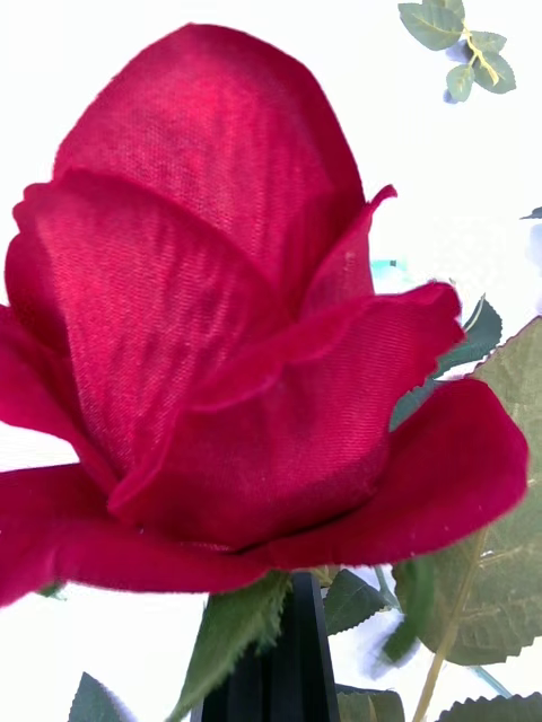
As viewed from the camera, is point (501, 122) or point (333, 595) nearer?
point (333, 595)

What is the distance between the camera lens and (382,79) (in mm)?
366

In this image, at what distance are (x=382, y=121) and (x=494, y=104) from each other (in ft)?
0.38

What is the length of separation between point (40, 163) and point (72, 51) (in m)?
0.09

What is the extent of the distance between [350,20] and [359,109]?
3.50 inches

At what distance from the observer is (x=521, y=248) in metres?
0.36

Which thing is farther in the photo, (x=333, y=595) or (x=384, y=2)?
(x=384, y=2)

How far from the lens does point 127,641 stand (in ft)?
0.80

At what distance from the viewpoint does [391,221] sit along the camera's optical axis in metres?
0.34

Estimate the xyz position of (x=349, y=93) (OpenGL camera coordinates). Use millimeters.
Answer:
(66, 218, -356)

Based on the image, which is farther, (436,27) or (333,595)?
(436,27)

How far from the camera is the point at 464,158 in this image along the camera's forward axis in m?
0.37

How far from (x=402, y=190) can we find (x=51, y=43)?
0.28 metres

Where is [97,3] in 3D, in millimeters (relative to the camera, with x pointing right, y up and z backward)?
(-126, 264, -322)

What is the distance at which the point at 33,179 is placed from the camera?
0.936 ft

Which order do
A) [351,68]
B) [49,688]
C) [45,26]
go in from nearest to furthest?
[49,688], [45,26], [351,68]

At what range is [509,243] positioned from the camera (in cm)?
35.9

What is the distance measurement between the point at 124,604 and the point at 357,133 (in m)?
0.37

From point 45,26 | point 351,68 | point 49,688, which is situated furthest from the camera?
point 351,68

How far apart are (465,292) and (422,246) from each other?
0.05 m

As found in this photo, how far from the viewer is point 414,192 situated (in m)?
0.35

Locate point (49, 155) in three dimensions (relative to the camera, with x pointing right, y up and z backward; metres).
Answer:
(-0.145, 0.137, -0.291)

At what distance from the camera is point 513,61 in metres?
0.41
